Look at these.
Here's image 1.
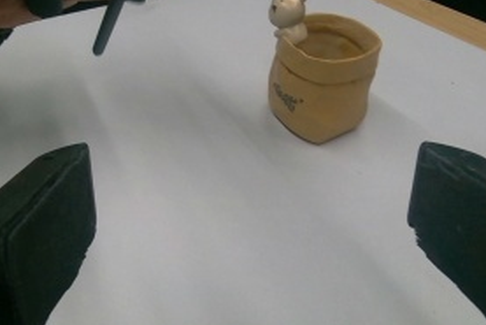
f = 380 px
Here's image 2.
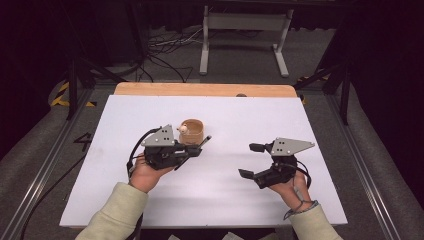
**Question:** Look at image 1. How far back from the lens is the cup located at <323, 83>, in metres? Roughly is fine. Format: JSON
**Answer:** {"answer_m": 0.27}

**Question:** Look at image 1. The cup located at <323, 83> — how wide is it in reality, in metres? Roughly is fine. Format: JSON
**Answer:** {"answer_m": 0.08}

